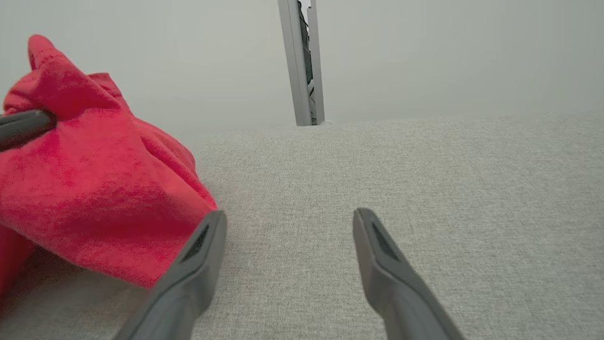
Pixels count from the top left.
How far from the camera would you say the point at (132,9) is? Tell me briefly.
It's roughly 61.1 cm from the lens.
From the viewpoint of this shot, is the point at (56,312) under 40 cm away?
Yes.
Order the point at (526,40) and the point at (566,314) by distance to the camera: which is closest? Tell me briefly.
The point at (566,314) is the nearer one.
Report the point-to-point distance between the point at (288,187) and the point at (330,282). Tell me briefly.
It's about 10.8 cm.
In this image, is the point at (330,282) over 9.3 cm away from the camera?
Yes.
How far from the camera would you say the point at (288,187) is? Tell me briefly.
Approximately 27.6 cm.
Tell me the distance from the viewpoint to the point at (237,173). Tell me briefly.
30.6 cm or so.
